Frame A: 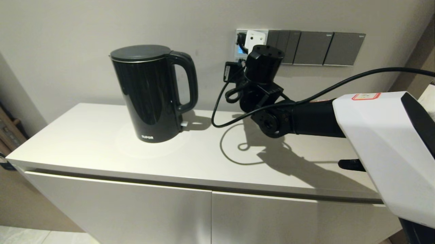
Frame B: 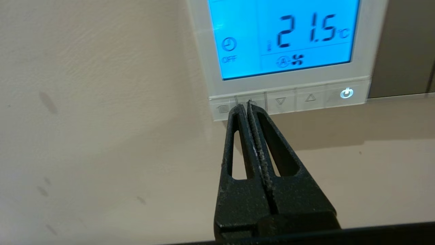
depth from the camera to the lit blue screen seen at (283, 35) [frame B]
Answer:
9.8 cm.
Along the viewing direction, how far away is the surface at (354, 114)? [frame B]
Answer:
13.4 cm.
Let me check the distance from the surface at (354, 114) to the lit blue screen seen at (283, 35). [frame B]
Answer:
7.4 cm.
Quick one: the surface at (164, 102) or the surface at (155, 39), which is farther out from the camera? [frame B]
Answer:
The surface at (164, 102).
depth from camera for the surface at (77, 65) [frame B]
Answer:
12.7 cm.
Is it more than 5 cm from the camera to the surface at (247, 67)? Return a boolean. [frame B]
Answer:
True
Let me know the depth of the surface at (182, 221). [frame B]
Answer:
20.5 cm.
